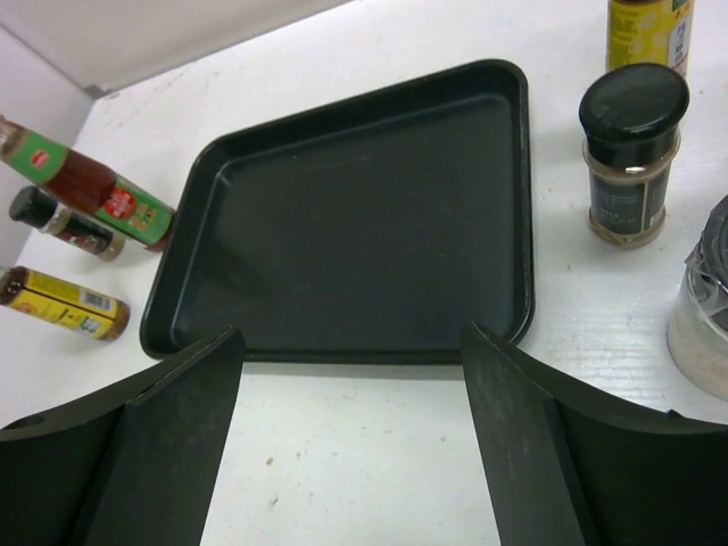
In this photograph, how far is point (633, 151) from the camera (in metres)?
0.19

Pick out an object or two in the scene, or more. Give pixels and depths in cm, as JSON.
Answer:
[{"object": "dark-lidded jar", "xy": [631, 154], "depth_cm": 19.6}, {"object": "pale squat jar", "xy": [708, 330], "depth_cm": 16.8}]

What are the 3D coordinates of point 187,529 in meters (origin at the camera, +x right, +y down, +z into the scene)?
(-0.042, 0.059, 0.103)

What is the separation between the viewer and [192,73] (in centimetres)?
61.6

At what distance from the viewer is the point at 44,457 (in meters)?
0.06

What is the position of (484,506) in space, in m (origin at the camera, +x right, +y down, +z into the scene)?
(0.065, 0.127, 0.246)

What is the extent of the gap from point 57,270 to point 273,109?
13.96 inches

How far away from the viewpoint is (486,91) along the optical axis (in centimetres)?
35.6

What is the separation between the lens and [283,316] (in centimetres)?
36.4

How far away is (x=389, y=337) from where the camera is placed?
31.3 centimetres

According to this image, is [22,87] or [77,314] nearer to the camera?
[77,314]

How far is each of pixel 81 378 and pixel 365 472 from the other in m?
0.34

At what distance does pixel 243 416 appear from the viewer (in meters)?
0.34

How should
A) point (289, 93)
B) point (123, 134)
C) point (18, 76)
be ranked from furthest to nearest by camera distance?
point (18, 76) → point (123, 134) → point (289, 93)

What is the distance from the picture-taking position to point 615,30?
0.23 m

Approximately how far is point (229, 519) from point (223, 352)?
24.5 cm

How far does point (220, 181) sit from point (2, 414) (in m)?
0.36

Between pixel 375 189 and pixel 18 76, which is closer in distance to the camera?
pixel 375 189
